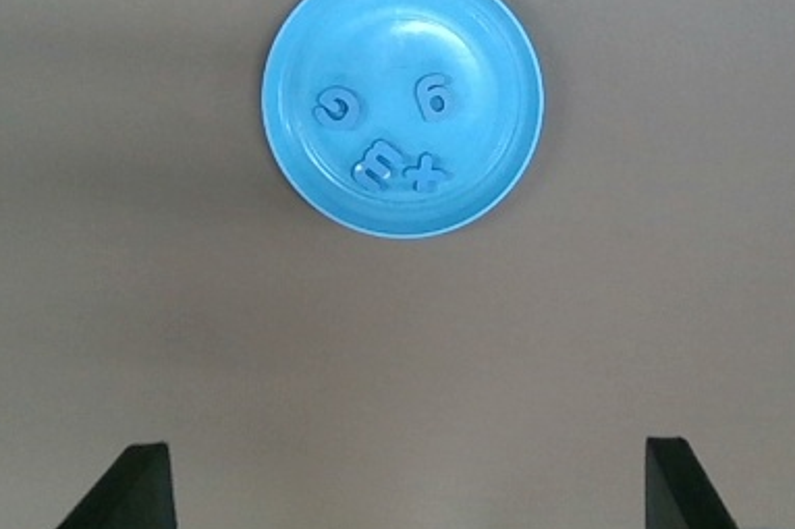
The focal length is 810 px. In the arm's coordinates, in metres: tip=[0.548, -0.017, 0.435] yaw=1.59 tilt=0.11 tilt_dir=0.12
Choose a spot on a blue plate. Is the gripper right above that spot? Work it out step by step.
Blue plate: at (403, 86)
Spot straight below the gripper: (433, 110)
Error right in the image ≈ -0.022 m
Error up in the image ≈ 0.018 m
Image right, in the arm's axes = (cos(yaw), sin(yaw)) = (cos(1.59), sin(1.59)) = (-0.019, 1.000)
Image up, in the arm's axes = (-sin(yaw), cos(yaw)) = (-1.000, -0.019)
Move = error right * image right + error up * image up = -0.022 * (-0.019, 1.000) + 0.018 * (-1.000, -0.019) = (-0.018, -0.022) m
Goal = tip + move = (0.548, -0.017) + (-0.018, -0.022) = (0.530, -0.039) m
Length of the move = sqrt((-0.018)^2 + (-0.022)^2) = 0.028 m
Lined up (within 0.02 m)? 0.028 >= 0.02, so no
